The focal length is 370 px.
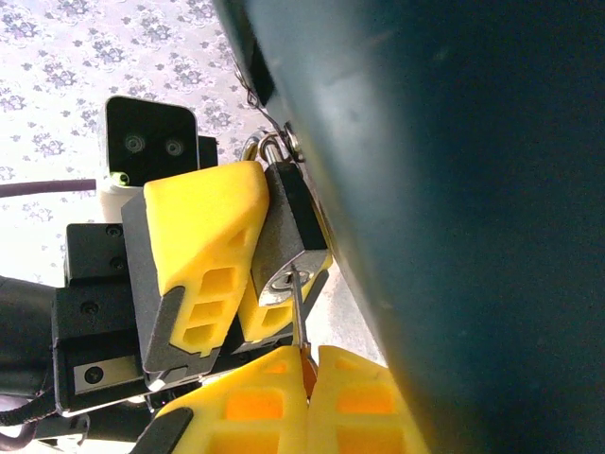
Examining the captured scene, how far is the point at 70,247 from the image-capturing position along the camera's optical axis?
0.14 metres

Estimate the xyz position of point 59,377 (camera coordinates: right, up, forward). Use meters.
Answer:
(-0.085, -0.052, 0.127)

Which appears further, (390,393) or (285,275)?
(285,275)

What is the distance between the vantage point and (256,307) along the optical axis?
0.12 metres

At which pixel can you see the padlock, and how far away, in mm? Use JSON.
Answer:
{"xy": [282, 236], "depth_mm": 93}

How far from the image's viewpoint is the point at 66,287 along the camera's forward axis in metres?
0.14

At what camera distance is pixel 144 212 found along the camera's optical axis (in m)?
0.11

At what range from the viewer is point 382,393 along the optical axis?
0.230 ft

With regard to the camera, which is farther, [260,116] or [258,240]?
[260,116]

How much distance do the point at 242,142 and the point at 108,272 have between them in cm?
57.3

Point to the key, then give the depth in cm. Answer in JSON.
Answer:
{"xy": [299, 312], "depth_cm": 9.8}

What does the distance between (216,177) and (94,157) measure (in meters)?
0.63

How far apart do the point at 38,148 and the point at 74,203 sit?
10.5 centimetres

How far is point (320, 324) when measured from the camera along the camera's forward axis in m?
0.42

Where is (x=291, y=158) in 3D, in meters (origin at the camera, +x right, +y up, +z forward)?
(-0.003, 0.020, 0.106)

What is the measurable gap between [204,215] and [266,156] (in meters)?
0.03

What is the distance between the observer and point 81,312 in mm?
134

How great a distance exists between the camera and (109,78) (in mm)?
619
